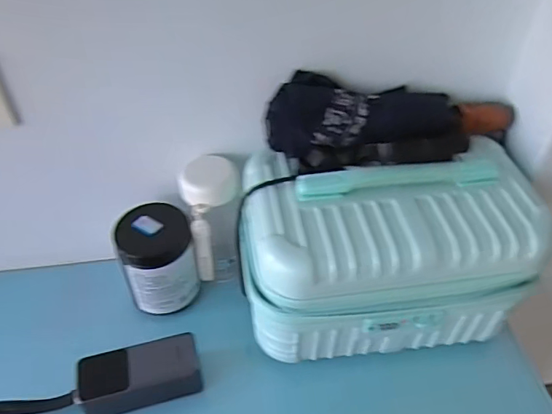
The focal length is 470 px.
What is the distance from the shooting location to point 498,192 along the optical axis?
50.1 cm

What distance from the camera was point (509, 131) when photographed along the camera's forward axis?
1.946 feet

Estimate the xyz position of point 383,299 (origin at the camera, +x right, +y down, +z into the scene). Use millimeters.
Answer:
(107, 92, 469)

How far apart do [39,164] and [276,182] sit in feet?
2.254

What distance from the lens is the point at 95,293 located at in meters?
1.140

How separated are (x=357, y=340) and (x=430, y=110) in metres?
0.274

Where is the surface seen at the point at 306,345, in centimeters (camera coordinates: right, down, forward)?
(3.4, 15.2, 51.7)

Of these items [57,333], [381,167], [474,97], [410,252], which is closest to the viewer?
[410,252]

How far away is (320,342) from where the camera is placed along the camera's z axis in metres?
0.515

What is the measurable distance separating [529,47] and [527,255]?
0.848ft

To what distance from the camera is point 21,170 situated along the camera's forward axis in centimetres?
95.8

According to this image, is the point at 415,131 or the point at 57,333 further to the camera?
the point at 57,333

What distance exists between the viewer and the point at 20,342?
104.0 cm

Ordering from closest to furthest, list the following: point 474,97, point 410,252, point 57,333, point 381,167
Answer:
1. point 410,252
2. point 381,167
3. point 474,97
4. point 57,333

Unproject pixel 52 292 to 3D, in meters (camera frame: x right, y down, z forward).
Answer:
(-0.500, 0.191, 1.064)

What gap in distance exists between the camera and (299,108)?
19.80 inches

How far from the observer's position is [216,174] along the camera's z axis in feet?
1.817

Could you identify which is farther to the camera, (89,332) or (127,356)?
(89,332)

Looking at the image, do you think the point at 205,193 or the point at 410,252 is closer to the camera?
the point at 410,252

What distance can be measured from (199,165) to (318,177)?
14.9cm

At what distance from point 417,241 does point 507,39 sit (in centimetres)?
30.5

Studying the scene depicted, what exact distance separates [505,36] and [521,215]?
24.0 centimetres

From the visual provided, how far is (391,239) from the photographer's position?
45.8cm
